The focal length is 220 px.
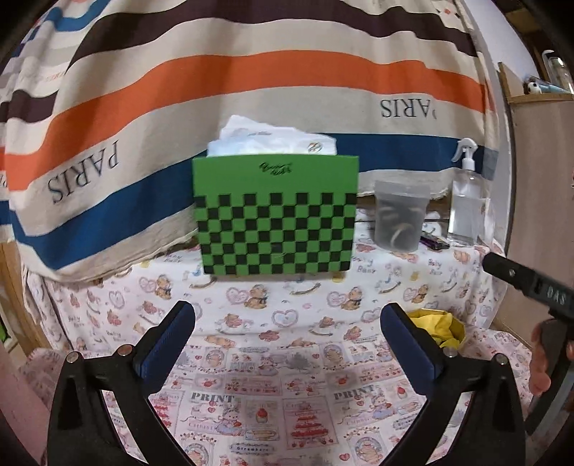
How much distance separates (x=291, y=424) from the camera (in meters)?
0.179

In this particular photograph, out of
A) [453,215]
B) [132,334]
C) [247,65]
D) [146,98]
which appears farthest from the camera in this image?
[453,215]

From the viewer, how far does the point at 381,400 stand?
0.197 m

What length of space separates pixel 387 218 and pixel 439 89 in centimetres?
28.8

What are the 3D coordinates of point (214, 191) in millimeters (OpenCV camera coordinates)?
(-73, -49, 212)

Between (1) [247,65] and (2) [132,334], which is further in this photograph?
(2) [132,334]

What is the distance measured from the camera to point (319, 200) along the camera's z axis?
0.224 metres

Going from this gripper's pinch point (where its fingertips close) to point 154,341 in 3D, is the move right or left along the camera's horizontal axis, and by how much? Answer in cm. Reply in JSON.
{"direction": "left", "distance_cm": 5.1}

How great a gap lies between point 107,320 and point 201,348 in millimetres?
179

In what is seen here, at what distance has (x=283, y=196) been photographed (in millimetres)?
220

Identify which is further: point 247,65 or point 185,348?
point 185,348

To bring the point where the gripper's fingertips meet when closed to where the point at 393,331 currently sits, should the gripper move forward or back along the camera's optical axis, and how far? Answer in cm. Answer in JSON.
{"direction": "back", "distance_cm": 4.2}

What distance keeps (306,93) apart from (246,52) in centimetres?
11.8

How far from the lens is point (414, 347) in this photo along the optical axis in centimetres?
6.9

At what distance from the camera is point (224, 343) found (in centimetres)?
30.0

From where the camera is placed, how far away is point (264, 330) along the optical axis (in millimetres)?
292

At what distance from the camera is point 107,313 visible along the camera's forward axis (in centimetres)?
26.2

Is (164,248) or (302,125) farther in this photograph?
(302,125)

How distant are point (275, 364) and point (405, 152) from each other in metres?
0.399

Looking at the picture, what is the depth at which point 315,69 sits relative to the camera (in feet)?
0.854

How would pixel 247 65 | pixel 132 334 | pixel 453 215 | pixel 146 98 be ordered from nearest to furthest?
pixel 146 98, pixel 247 65, pixel 132 334, pixel 453 215

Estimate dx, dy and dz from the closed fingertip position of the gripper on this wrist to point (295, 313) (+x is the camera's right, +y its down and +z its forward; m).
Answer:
(0.013, 0.066, 0.157)

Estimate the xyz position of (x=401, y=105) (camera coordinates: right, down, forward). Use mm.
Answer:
(200, -231, 289)

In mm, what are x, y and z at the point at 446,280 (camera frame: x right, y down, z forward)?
(272, 69, 295)

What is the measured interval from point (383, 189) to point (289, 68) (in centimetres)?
23.3

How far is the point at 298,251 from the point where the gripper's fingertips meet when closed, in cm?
11.4

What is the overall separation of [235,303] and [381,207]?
252 mm
